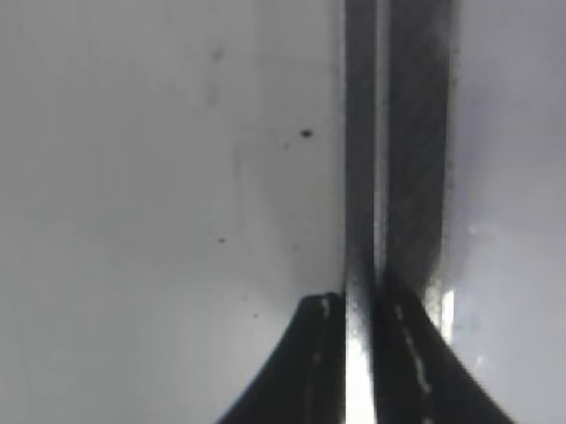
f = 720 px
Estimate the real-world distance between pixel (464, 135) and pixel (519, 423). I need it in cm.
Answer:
Around 5.6 cm, point to point.
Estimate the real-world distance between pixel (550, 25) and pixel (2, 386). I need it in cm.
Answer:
Around 11.2 cm, point to point.
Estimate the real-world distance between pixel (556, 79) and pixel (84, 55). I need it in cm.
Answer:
Around 7.0 cm, point to point.
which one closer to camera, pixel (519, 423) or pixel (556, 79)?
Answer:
I'd say pixel (556, 79).
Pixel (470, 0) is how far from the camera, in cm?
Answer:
About 10.0 cm.
